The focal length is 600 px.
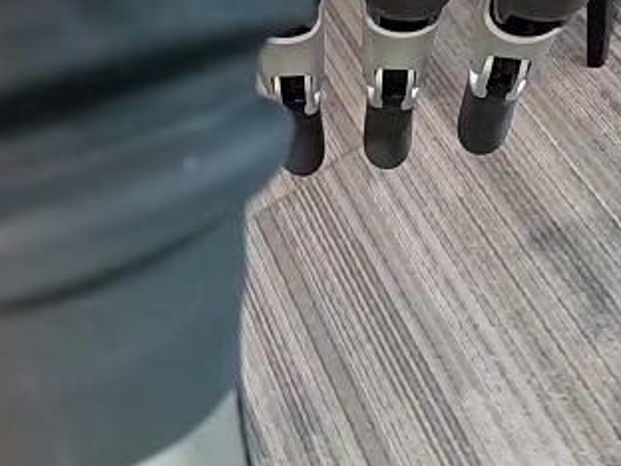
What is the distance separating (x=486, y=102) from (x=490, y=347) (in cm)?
47.4

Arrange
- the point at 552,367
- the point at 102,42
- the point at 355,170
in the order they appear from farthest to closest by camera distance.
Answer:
the point at 355,170
the point at 552,367
the point at 102,42

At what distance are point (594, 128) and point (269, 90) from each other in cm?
54.6

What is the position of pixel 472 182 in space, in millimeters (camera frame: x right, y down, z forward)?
(175, -54, 638)

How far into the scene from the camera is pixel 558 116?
0.611 metres

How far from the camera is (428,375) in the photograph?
2.010 ft

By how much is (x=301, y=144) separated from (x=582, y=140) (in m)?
0.525

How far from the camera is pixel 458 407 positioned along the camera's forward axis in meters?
0.592

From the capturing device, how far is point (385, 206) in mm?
678

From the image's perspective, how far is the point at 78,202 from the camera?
5.2 cm

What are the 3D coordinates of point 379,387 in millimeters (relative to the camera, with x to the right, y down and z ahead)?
(72, 161, 633)

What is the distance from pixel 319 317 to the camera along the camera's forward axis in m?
0.684

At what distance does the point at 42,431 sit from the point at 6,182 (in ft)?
0.086

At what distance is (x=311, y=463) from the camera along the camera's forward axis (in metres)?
0.649

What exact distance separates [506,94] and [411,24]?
4.0cm

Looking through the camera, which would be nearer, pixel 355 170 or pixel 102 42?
pixel 102 42

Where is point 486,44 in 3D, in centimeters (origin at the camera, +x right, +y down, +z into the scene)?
(4.2, -4.5, 13.8)

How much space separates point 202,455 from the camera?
7.1 cm

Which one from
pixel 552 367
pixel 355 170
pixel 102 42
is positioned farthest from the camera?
pixel 355 170

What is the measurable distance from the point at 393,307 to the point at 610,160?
0.269 meters

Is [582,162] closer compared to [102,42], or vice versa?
[102,42]

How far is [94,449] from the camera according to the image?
0.210 feet

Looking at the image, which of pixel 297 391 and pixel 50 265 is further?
pixel 297 391
